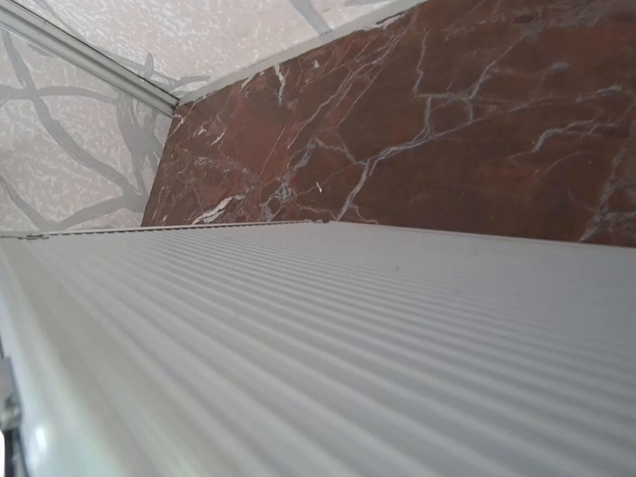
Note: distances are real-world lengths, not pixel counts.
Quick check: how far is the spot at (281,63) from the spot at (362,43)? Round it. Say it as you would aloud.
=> twelve centimetres
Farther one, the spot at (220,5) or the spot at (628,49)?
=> the spot at (220,5)
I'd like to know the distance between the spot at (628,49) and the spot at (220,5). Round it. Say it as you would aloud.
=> thirty-eight centimetres
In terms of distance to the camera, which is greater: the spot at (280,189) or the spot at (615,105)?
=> the spot at (280,189)
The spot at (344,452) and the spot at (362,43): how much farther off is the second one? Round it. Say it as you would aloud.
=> thirty centimetres
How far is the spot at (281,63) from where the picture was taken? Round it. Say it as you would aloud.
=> forty-five centimetres
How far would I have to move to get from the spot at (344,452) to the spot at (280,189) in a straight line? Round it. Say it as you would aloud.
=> thirty-four centimetres
